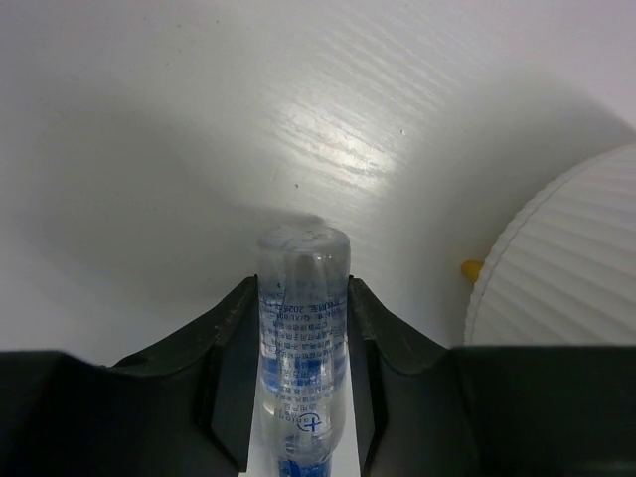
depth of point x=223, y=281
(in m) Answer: 0.149 m
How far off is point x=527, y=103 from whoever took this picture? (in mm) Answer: 156 mm
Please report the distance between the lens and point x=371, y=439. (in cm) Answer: 7.5 cm
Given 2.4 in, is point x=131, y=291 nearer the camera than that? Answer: nope
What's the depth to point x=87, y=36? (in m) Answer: 0.117 m
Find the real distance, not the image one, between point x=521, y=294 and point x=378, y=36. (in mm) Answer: 100 mm
